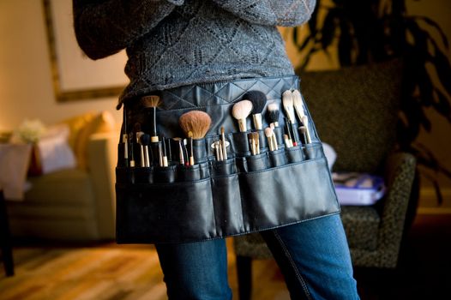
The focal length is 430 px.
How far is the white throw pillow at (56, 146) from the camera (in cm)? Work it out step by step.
Edges: (51, 127), (60, 169)
Actual span across the view: about 29.1 cm
Span in pixels = sqrt((60 - 51)^2 + (169 - 127)^2) = 43 px
Distance from the camera = focal length * actual span / span in pixels = 430 * 29.1 / 43 = 291.0 cm
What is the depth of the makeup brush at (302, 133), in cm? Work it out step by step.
Edges: (301, 125), (303, 143)
Actual span across the view: about 2.7 cm
Span in pixels = sqrt((303 - 301)^2 + (143 - 125)^2) = 18 px
Distance from the camera = focal length * actual span / span in pixels = 430 * 2.7 / 18 = 64.5 cm
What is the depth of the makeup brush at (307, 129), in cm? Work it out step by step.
Edges: (303, 115), (308, 143)
Actual span across the view: about 4.3 cm
Span in pixels = sqrt((308 - 303)^2 + (143 - 115)^2) = 28 px
Distance from the camera = focal length * actual span / span in pixels = 430 * 4.3 / 28 = 66.0 cm
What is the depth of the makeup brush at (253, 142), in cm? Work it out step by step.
Edges: (253, 132), (256, 155)
Actual span across the view: about 3.3 cm
Span in pixels = sqrt((256 - 253)^2 + (155 - 132)^2) = 23 px
Distance from the camera = focal length * actual span / span in pixels = 430 * 3.3 / 23 = 61.7 cm
